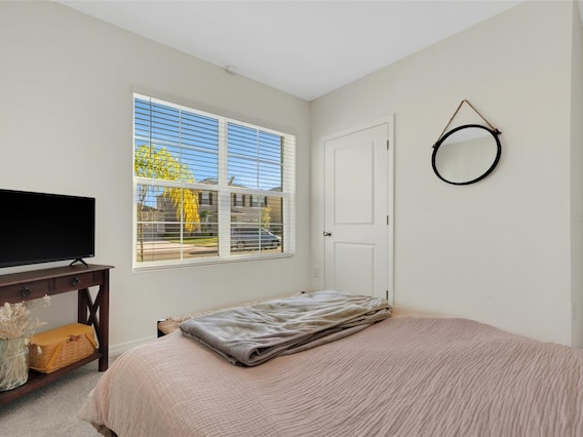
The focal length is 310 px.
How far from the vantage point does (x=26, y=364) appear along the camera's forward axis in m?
1.69

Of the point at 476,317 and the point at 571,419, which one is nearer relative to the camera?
the point at 571,419

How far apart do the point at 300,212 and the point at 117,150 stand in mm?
2121

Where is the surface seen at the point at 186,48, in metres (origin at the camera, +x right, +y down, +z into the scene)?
(-0.96, -1.54, 2.74)

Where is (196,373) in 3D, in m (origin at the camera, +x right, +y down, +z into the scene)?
(-0.32, 0.52, 1.00)

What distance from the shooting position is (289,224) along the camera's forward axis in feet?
12.4

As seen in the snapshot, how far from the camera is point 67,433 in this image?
1.50 m

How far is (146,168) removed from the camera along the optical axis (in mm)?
2600

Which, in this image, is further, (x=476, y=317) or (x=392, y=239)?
(x=392, y=239)

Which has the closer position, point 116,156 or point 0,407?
point 0,407

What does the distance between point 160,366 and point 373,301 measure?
1.20m

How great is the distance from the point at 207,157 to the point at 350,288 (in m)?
2.08

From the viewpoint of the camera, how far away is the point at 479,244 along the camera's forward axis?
249cm

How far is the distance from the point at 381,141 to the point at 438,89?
65 centimetres

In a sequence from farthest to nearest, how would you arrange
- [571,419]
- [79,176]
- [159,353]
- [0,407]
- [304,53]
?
1. [304,53]
2. [79,176]
3. [0,407]
4. [159,353]
5. [571,419]

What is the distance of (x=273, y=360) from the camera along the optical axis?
1.14m

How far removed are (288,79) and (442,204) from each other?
204 cm

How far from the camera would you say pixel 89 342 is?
203 cm

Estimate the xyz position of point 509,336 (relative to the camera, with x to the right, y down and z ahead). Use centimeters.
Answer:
(99, 54, 144)

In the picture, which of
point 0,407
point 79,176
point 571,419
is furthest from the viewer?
point 79,176

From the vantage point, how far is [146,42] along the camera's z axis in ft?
8.42

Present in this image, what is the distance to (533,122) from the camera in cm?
224

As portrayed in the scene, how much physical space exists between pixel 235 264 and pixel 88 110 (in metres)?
1.85
